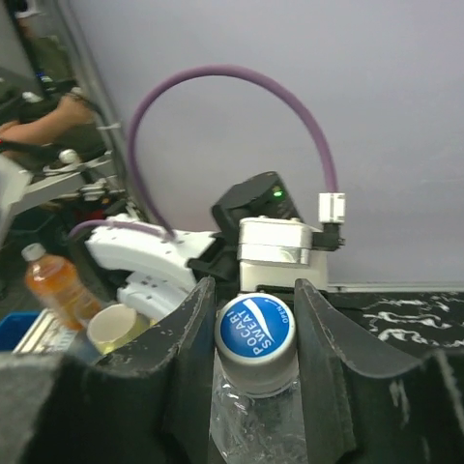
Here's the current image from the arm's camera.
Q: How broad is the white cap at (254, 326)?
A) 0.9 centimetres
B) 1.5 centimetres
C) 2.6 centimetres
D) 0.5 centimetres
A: C
